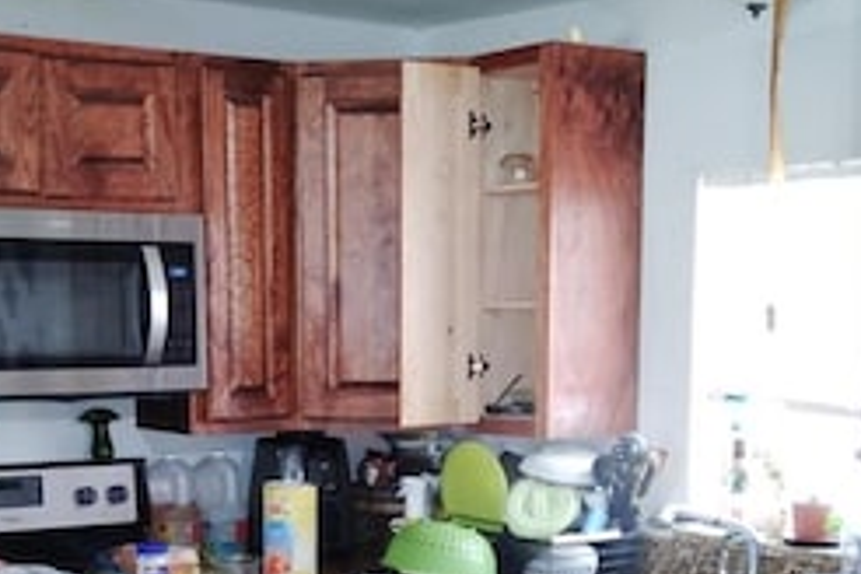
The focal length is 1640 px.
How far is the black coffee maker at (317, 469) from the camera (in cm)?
414.8
